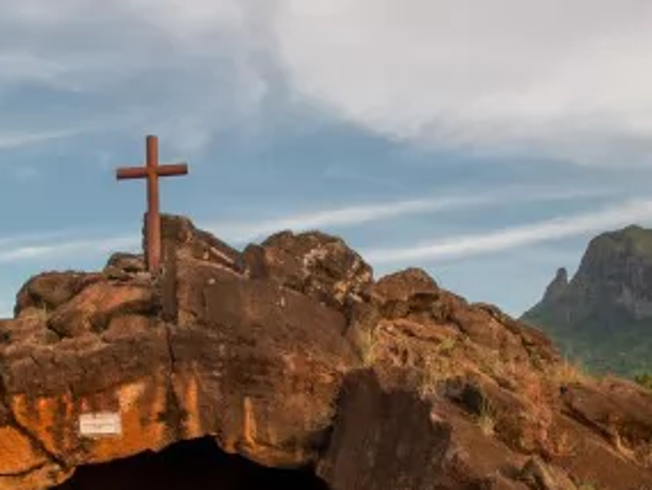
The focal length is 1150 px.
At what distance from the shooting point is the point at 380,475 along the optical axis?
11780 mm

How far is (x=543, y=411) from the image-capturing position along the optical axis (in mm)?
12122

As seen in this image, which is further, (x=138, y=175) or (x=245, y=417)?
(x=138, y=175)

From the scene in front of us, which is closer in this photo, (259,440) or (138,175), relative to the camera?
(259,440)

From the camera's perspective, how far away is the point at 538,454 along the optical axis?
11.6 metres

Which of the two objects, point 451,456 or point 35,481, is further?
point 35,481

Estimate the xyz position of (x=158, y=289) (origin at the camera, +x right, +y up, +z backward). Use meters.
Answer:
(-2.09, -0.56, -14.31)

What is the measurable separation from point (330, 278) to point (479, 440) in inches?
177

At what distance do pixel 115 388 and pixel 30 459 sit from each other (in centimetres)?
140

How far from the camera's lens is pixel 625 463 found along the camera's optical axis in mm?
11807

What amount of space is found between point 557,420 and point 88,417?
522 centimetres

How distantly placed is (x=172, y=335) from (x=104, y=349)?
0.80 m

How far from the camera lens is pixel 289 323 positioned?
13.5 metres

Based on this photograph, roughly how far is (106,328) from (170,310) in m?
0.88

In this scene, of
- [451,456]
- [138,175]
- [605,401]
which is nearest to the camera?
[451,456]

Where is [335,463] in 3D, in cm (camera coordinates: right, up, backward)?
(10, -242, -1268)

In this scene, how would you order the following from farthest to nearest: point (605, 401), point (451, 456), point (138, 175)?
point (138, 175)
point (605, 401)
point (451, 456)

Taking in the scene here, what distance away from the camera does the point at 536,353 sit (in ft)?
51.6

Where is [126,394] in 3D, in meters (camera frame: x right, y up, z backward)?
(-2.28, -1.72, -13.08)

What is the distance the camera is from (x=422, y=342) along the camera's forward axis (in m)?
14.8

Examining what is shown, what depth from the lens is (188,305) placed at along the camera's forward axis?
13395mm

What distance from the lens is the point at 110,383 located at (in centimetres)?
1303

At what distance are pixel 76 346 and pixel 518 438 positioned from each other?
5.12m
